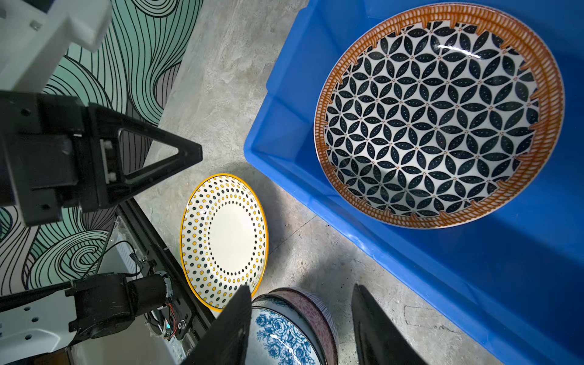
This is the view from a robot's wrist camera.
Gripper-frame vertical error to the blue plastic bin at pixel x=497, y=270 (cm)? Down 7.3 cm.
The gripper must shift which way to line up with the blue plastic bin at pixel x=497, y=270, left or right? Right.
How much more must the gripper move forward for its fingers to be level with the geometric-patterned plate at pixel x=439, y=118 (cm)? ~15.5 cm.
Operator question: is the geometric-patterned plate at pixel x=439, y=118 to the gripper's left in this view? No.
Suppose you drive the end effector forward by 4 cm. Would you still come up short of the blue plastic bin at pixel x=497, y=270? Yes.
